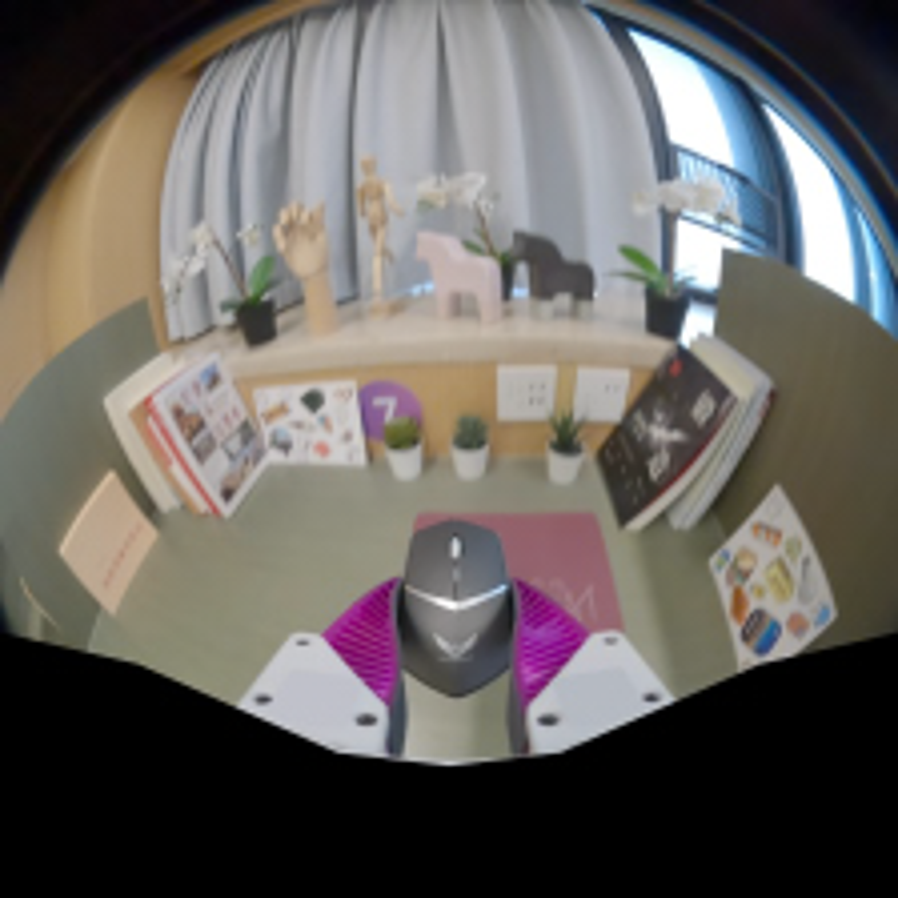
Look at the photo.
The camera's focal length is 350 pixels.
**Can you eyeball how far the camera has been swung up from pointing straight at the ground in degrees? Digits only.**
54

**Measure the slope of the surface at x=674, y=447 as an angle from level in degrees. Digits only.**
65

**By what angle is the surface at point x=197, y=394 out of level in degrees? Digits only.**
77

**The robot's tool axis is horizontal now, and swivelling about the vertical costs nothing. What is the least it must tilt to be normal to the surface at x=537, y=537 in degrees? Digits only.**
88

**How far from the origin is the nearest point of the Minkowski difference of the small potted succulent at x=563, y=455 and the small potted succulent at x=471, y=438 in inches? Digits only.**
3.6

